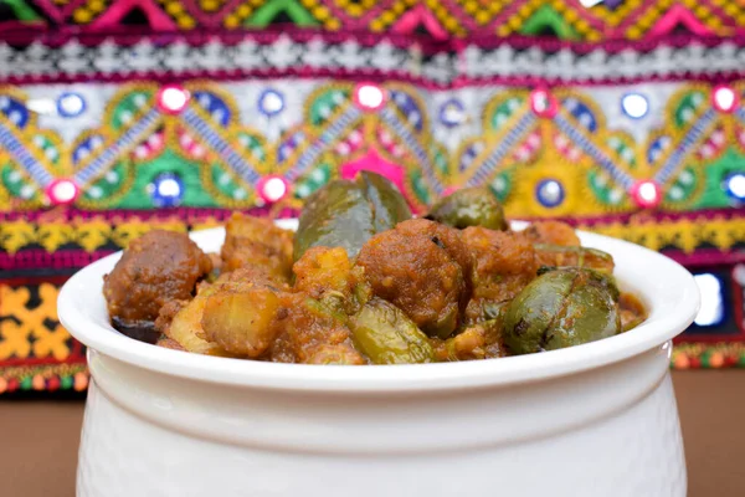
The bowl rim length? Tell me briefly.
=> I'd guess 5.7 inches.
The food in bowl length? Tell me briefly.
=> I'd guess 6.0 inches.
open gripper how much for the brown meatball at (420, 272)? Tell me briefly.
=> Roughly 1.3 inches.
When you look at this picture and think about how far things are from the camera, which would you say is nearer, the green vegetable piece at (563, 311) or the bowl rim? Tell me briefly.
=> The bowl rim sits closer.
